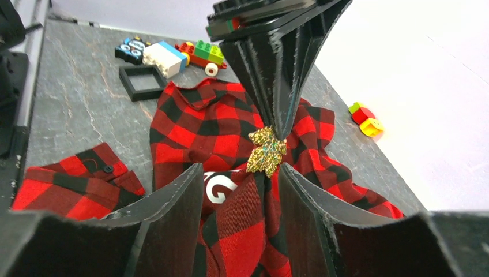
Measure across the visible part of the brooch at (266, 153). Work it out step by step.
Actual size ~ 3.5 cm
Opposite edges: (265, 173), (269, 127)
Apparent size = sqrt((269 - 265)**2 + (173 - 127)**2) = 46 px
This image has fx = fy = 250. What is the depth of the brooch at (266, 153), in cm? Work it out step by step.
Distance = focal length * actual size / apparent size = 250 * 3.5 / 46 = 19.0 cm
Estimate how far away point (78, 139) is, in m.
0.35
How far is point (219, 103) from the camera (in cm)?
44.4
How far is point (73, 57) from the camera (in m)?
0.44
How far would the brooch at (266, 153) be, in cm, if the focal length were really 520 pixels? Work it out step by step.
Distance = focal length * actual size / apparent size = 520 * 3.5 / 46 = 39.6 cm
